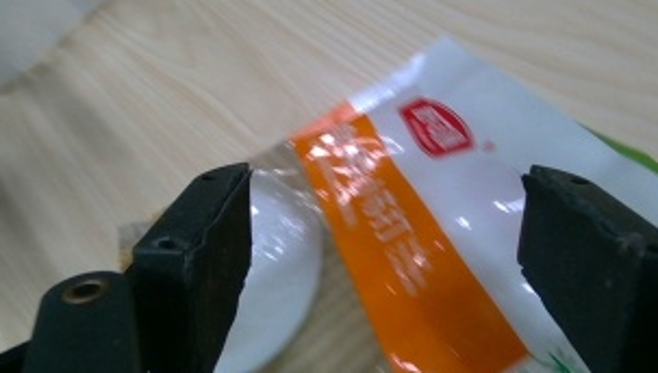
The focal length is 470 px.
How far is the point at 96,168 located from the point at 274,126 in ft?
0.364

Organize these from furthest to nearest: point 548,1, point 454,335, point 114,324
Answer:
1. point 548,1
2. point 454,335
3. point 114,324

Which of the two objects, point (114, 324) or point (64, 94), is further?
point (64, 94)

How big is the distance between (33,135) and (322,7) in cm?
20.0

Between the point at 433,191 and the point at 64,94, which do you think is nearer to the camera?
the point at 433,191

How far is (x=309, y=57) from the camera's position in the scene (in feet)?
0.871

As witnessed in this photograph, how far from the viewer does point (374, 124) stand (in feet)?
0.710

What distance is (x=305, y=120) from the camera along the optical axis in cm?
25.0

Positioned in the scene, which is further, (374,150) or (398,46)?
(398,46)

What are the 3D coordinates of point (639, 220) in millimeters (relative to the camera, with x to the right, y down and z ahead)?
(50, 5, 74)

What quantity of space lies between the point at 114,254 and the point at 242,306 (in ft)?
0.349

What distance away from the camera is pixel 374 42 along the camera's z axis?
0.843ft

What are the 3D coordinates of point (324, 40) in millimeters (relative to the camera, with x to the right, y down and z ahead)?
(-2, -84, 267)

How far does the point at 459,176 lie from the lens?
183 mm

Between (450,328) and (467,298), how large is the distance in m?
0.011

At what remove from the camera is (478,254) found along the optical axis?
6.17 inches

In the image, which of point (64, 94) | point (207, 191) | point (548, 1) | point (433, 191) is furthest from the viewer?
point (64, 94)

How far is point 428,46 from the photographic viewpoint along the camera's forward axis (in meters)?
0.246

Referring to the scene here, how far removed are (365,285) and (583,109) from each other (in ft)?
0.433

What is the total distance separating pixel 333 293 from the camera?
172 millimetres

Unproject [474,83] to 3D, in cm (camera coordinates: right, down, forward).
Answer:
(6.8, -4.8, 21.5)

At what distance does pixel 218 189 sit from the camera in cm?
8.9

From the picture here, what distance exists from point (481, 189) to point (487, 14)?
11.9 centimetres
